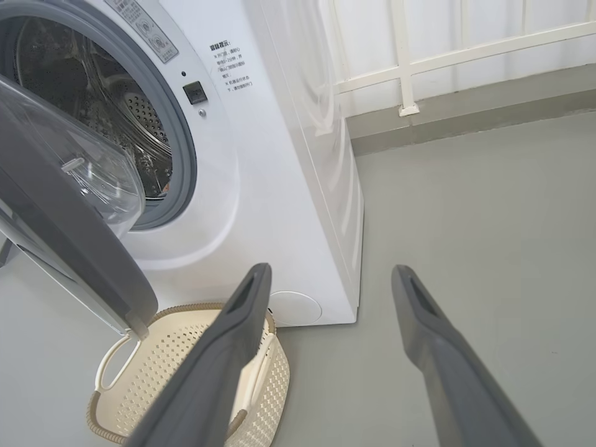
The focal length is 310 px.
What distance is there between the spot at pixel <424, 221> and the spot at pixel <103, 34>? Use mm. About 660mm.
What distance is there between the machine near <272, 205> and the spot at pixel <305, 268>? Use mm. About 123mm.
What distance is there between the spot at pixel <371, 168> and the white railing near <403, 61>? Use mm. About 357mm.
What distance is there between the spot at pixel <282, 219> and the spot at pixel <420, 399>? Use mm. About 321mm.
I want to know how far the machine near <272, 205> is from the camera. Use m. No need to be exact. About 0.41m.
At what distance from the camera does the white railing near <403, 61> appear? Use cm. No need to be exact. About 95cm.
